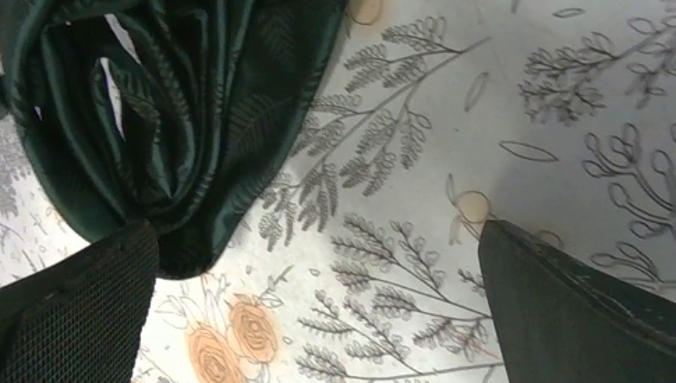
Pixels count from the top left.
Looking at this photo, what's the depth of the spot at pixel (424, 273) in cm? Round it. Answer: Around 17 cm.
Using depth, how far is the spot at pixel (106, 102) from the spot at pixel (21, 14) in cm? Round it. Answer: Around 4 cm.
Find how much deeper the spot at pixel (230, 236) is than the spot at pixel (399, 36) in this image. (in cm) Round it. Answer: Around 6 cm.
Say whether the spot at pixel (21, 14) is located less than 9 cm from the camera that shot this. Answer: No.
In this picture, how far from the camera is the spot at pixel (672, 375) in cm? Round it. Answer: Around 7 cm.
